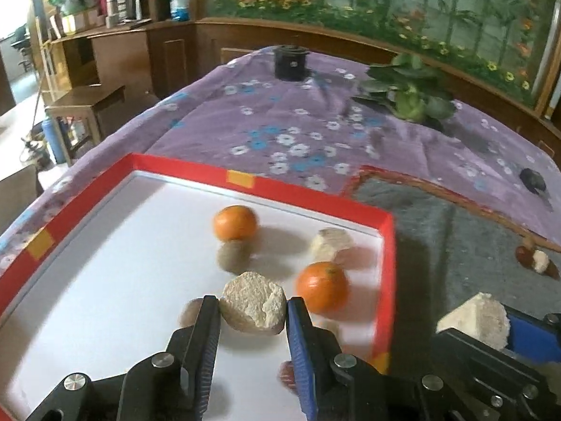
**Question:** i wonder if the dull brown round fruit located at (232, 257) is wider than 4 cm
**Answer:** nope

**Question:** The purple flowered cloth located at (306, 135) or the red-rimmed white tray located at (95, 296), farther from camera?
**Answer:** the purple flowered cloth

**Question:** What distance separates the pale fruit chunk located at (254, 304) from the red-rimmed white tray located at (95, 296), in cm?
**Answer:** 13.5 cm

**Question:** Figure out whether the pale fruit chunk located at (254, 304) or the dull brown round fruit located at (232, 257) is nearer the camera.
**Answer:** the pale fruit chunk

